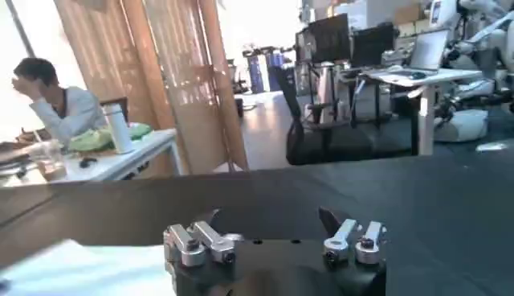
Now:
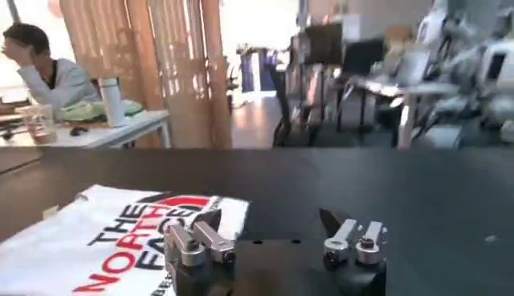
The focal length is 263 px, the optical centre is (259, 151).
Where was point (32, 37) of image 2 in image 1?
[40, 71]
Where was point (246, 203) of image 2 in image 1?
hidden
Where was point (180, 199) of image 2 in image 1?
hidden
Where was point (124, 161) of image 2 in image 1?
[130, 196]
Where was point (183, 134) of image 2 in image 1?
[196, 148]
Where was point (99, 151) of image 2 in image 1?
[107, 185]
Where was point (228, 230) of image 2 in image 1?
hidden
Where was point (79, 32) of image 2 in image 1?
[86, 55]
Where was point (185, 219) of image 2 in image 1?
hidden
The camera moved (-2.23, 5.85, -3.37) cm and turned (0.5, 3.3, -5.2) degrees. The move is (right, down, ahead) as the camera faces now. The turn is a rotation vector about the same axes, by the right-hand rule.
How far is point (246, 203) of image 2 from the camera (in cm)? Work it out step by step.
Same point in image 1: hidden, so can't triangulate
Estimated depth ~ 39.3 cm
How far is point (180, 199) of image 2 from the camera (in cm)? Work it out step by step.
Same point in image 1: hidden, so can't triangulate
Estimated depth ~ 42.3 cm
